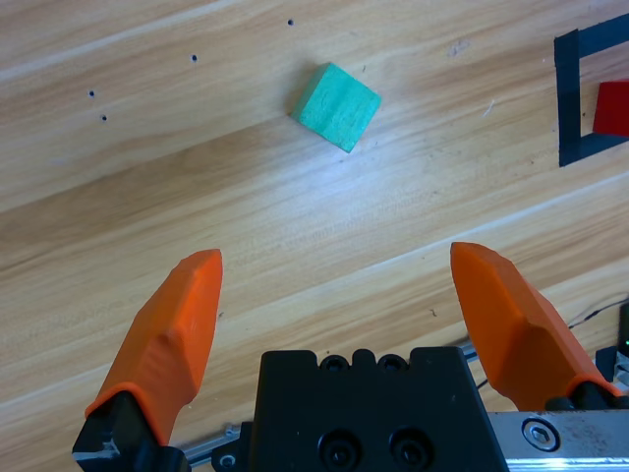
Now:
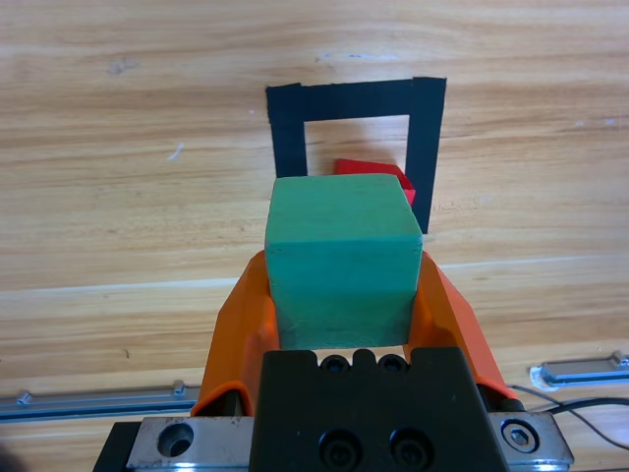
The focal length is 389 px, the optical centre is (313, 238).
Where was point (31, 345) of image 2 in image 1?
[356, 328]
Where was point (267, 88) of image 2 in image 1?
[555, 39]
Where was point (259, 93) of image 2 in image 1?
[550, 45]
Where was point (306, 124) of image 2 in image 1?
[580, 60]
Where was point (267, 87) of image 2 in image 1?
[555, 38]
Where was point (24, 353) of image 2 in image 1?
[348, 338]
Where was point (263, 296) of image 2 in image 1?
out of view
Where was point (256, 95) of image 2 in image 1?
[547, 47]
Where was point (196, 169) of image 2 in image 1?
[502, 119]
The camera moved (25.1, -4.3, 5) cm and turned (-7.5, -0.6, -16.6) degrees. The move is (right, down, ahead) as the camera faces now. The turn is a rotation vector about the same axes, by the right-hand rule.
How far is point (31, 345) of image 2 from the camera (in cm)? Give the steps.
Same point in image 1: (356, 328)
Lens distortion: small
Without the rotation = (356, 328) rotated by (7.5, 0.6, 16.6) degrees = (339, 285)
Disparity in x = 339 - 31 = 308 px
Pixels from centre = 339 - 313 = 26 px
Depth = (focal length · move right - pixels from centre · move ahead) / disparity = (389 · 25.1 - 26 · 5) / 308 = (9763.9 - 130) / 308 = 9633.9 / 308 = 31.3 cm
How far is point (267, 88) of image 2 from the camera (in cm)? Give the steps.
Same point in image 1: (555, 39)
Lens distortion: small
Without the rotation = (555, 39) rotated by (7.5, 0.6, 16.6) degrees = (635, 56)
Disparity in x = 635 - 267 = 368 px
Pixels from centre = 635 - 313 = 322 px
Depth = (focal length · move right - pixels from centre · move ahead) / disparity = (389 · 25.1 - 322 · 5) / 368 = (9763.9 - 1610) / 368 = 8153.9 / 368 = 22.2 cm
